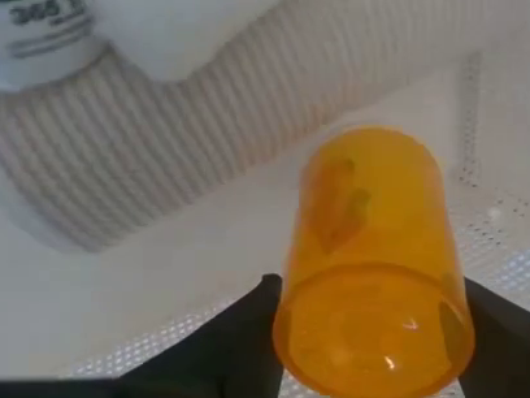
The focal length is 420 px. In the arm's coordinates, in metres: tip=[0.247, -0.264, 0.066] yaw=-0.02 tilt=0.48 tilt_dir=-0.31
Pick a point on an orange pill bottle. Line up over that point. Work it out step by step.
Orange pill bottle: pixel (372, 265)
Going straight down, the gripper lands at: (359, 305)
Offset right in the picture ≈ -0.011 m (as if seen from straight overhead; perspective puts the point's pixel right of the landing spot)
Offset up in the picture ≈ 0.027 m
Picture right, in the arm's axes = (cos(yaw), sin(yaw)) = (cos(-0.02), sin(-0.02)) = (1.000, -0.020)
Picture up, in the arm's axes = (-sin(yaw), cos(yaw)) = (0.020, 1.000)
Move = offset right * picture right + offset up * picture up = -0.011 * (1.000, -0.020) + 0.027 * (0.020, 1.000) = (-0.010, 0.027) m
New position = tip + move = (0.247, -0.264) + (-0.010, 0.027) = (0.237, -0.237) m
Distance to move = sqrt((-0.010)^2 + 0.027^2) = 0.029 m
Lined up before the move (within 0.02 m)? 0.029 >= 0.02, so no
